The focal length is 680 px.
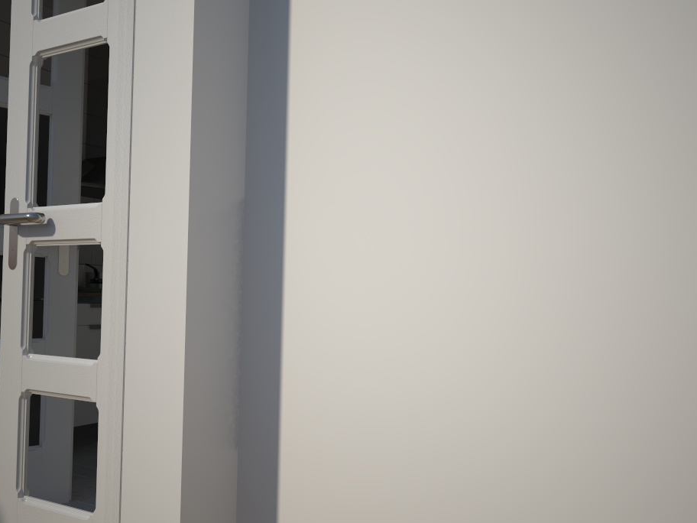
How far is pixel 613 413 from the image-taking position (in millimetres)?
1328

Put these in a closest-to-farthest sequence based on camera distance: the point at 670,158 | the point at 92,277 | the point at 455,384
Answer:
the point at 670,158, the point at 455,384, the point at 92,277

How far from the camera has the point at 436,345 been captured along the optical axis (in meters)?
1.53

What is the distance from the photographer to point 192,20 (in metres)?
1.68

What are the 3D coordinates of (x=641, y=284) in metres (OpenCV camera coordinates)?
(0.57, 0.05, 1.32)

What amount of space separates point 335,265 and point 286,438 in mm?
462

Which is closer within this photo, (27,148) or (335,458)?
(335,458)

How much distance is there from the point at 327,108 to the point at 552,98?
1.84 ft

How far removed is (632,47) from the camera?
1.35m

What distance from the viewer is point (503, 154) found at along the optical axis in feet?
4.84

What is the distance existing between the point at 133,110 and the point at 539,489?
1.34 meters

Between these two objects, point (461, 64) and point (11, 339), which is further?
point (11, 339)

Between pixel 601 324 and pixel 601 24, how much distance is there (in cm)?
61

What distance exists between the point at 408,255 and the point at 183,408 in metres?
0.65

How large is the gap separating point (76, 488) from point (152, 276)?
5.61 feet

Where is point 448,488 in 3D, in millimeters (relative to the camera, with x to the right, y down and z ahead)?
(223, 506, 1493)

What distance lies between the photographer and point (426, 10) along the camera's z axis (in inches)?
62.6

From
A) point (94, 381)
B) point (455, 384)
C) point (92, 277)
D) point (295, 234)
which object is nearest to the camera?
point (455, 384)

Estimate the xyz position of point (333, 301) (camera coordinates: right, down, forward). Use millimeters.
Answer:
(-37, 99, 1672)

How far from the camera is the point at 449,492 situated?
1490mm

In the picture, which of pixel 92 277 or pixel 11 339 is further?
pixel 92 277

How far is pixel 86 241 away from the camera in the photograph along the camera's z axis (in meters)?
1.92

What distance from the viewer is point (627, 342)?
132 centimetres
